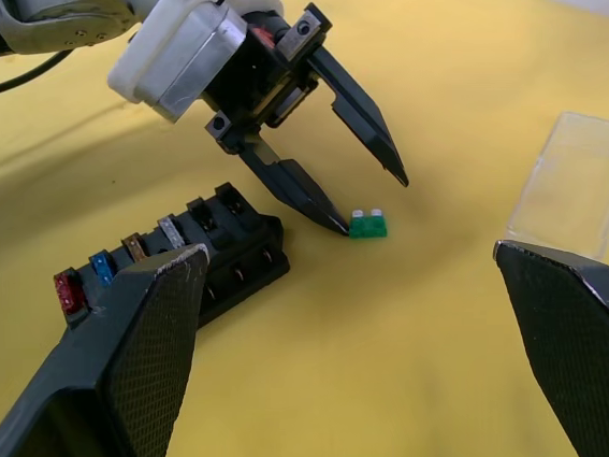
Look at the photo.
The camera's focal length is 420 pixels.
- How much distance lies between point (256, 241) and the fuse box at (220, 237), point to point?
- 0.6 in
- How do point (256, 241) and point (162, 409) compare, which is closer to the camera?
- point (162, 409)
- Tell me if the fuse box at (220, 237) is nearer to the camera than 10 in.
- yes
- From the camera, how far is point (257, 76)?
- 7.4 in
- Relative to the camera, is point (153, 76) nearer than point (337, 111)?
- yes
